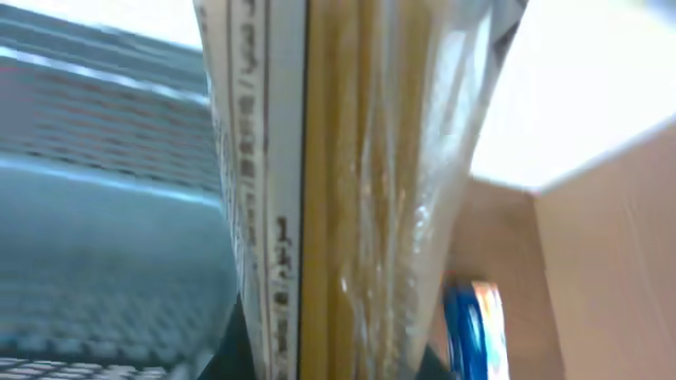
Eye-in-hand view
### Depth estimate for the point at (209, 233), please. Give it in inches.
19.0 in

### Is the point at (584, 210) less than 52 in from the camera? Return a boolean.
true

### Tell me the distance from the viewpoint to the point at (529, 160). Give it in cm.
66.4 cm

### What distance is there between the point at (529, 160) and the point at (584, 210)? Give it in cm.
12.8 cm

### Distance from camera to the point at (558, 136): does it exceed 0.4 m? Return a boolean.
true

